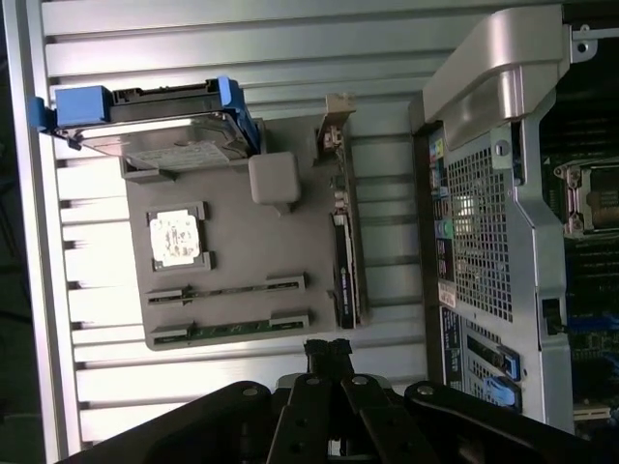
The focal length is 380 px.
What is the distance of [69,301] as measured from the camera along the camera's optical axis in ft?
1.22

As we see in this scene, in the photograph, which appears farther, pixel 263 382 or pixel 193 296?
pixel 263 382

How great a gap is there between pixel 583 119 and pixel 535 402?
0.28 meters

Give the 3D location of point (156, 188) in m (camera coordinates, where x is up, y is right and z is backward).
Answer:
(0.046, -0.144, -0.359)

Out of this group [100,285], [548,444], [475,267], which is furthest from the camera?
[100,285]

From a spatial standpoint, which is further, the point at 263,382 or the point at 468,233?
the point at 263,382

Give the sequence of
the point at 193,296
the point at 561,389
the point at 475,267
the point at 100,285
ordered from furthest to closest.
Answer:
1. the point at 100,285
2. the point at 193,296
3. the point at 475,267
4. the point at 561,389

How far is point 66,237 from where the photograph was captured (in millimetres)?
369

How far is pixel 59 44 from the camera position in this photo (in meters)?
0.37

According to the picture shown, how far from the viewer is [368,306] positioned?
0.37 meters

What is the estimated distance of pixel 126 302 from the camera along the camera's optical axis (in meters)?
0.37

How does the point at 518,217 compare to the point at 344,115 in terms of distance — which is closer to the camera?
the point at 518,217

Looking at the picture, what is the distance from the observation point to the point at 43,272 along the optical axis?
0.37m

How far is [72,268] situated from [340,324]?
0.882ft

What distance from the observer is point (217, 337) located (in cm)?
34.0

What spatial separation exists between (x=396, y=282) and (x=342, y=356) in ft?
0.79

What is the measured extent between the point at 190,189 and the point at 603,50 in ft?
1.05

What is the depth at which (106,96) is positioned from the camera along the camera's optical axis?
213 millimetres

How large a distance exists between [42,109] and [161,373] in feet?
0.86

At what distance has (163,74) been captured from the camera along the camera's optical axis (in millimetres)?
367

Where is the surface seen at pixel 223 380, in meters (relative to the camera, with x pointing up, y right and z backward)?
(-0.141, -0.083, -0.372)

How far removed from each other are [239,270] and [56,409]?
22.8cm

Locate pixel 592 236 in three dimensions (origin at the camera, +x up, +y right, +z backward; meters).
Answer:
(0.000, 0.266, -0.353)
